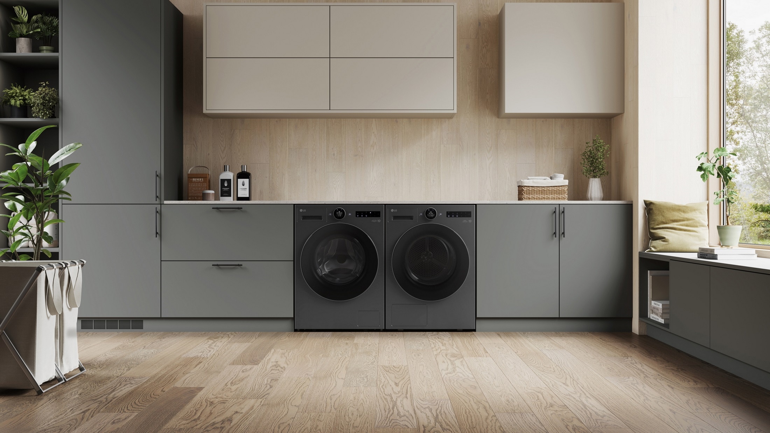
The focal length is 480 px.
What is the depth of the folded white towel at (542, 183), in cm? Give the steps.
Endpoints: (517, 182), (568, 182)
Physical size ≈ 33.5 cm
Apparent size = 568 - 517 = 51 px
Depth = focal length * physical size / apparent size = 480 * 33.5 / 51 = 315.3 cm
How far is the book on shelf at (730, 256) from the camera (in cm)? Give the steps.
Endpoints: (697, 255), (756, 257)
Physical size ≈ 29.4 cm
Apparent size = sqrt((756 - 697)^2 + (257 - 255)^2) = 59 px
Depth = focal length * physical size / apparent size = 480 * 29.4 / 59 = 239.2 cm
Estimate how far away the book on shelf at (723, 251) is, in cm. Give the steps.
Endpoints: (698, 250), (755, 251)
Physical size ≈ 28.6 cm
Apparent size = sqrt((755 - 698)^2 + (251 - 250)^2) = 57 px
Depth = focal length * physical size / apparent size = 480 * 28.6 / 57 = 240.8 cm
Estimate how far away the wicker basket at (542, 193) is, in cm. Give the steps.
Endpoints: (518, 193), (567, 192)
Physical size ≈ 32.4 cm
Apparent size = sqrt((567 - 518)^2 + (193 - 192)^2) = 49 px
Depth = focal length * physical size / apparent size = 480 * 32.4 / 49 = 317.4 cm
